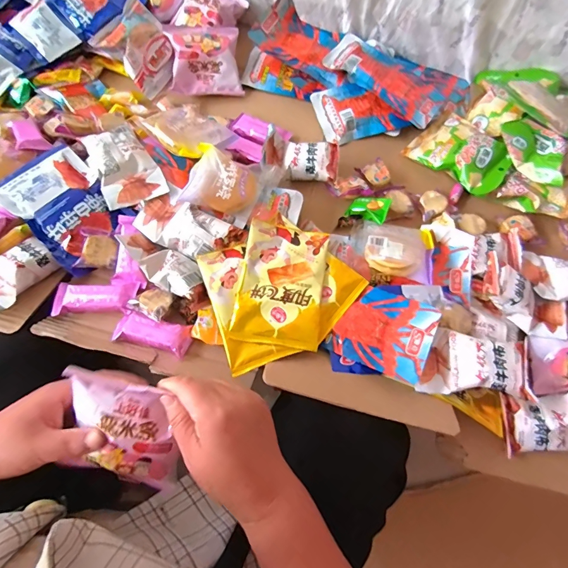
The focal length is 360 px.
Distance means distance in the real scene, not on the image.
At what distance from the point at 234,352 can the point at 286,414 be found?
0.334 ft

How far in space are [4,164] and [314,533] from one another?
590mm

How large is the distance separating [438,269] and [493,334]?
0.361 ft

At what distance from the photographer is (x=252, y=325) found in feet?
1.377

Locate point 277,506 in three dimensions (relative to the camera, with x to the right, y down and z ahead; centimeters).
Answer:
(-0.5, 18.3, 29.6)

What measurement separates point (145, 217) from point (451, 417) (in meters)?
0.441

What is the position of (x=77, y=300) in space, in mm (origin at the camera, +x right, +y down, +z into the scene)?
(-255, 20, 444)

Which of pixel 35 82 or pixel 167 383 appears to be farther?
pixel 35 82

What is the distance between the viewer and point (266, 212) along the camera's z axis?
1.562 ft

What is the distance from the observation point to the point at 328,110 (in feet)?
1.899

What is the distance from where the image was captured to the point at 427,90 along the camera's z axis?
0.601 meters

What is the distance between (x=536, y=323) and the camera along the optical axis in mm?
475

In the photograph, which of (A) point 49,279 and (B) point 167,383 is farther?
(A) point 49,279

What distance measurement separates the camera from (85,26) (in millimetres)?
575

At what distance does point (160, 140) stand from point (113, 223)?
0.438 ft

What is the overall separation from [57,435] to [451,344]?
0.415 meters

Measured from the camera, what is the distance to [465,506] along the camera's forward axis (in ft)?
2.582

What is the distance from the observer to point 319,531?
30.4cm

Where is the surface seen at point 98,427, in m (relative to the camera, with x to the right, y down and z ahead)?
(-0.161, 0.125, 0.311)

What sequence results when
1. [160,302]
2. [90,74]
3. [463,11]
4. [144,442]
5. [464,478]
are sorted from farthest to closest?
1. [464,478]
2. [90,74]
3. [463,11]
4. [160,302]
5. [144,442]

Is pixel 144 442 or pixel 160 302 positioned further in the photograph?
pixel 160 302

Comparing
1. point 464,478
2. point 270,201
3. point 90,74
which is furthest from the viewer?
point 464,478

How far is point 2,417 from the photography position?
0.318m
